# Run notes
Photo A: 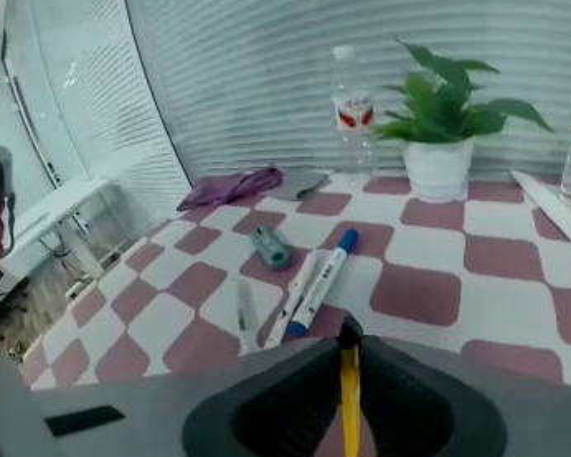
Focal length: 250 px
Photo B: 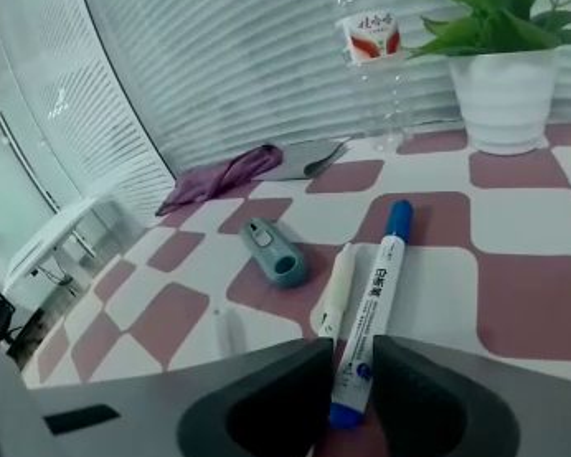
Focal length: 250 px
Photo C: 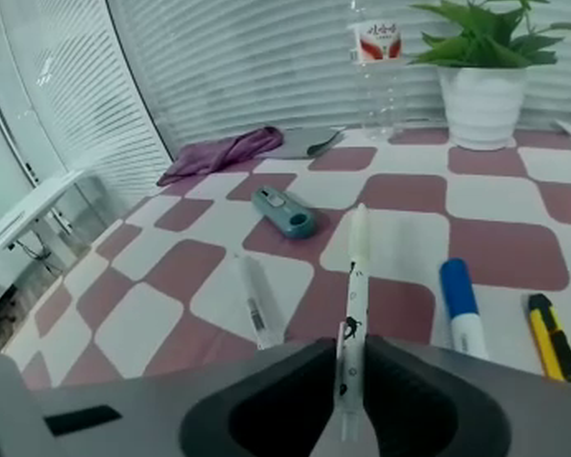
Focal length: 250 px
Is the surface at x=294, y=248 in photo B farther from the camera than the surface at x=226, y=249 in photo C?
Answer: nope
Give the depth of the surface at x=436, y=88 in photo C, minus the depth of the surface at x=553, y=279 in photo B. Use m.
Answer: 0.22 meters
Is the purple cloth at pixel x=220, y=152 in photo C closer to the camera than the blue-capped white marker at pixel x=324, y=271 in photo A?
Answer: nope
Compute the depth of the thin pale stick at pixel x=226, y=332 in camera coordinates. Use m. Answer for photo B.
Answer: 0.17 meters
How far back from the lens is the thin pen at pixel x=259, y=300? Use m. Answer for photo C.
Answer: 0.18 meters
